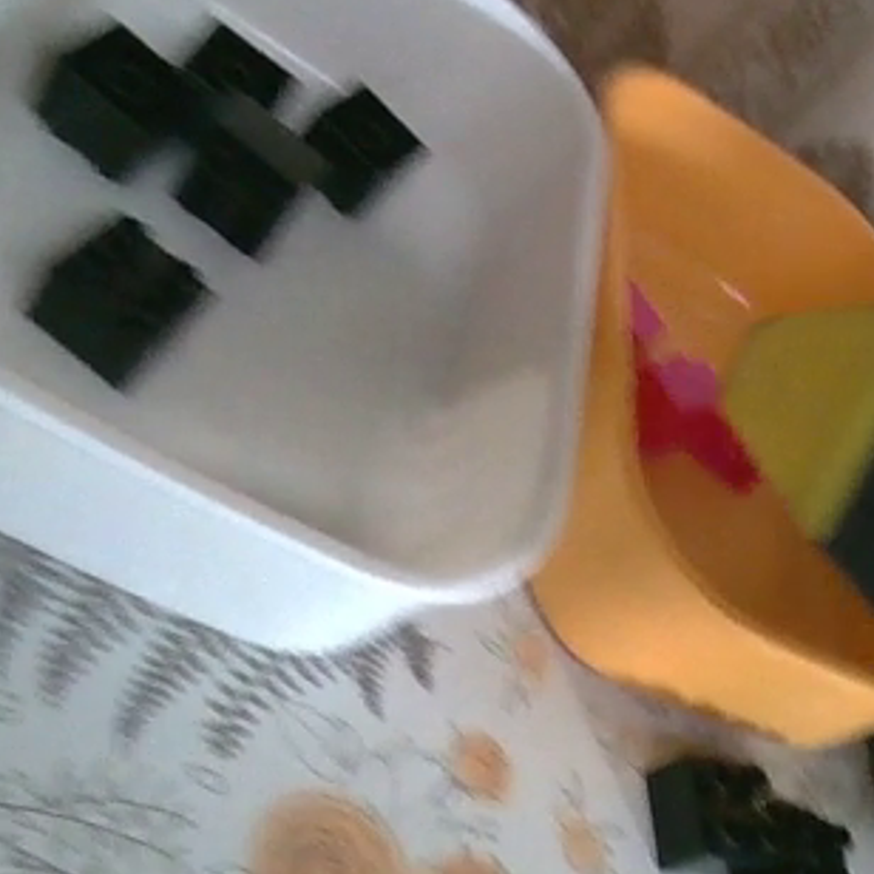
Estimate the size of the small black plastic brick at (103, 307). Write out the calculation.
Physical size ≈ 3.5 cm
Edge pixels: (68, 348), (159, 246)
Size in the image = √((159 - 68)² + (348 - 246)²) = 137 px
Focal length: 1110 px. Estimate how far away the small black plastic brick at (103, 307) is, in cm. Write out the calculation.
Depth = focal length × physical size / size in the image = 1110 × 3.5 / 137 = 28.4 cm
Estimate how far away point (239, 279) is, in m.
0.322
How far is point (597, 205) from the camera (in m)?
0.338
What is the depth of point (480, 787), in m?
0.297
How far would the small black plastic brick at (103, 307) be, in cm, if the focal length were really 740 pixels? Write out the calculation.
Depth = focal length × physical size / size in the image = 740 × 3.5 / 137 = 18.9 cm
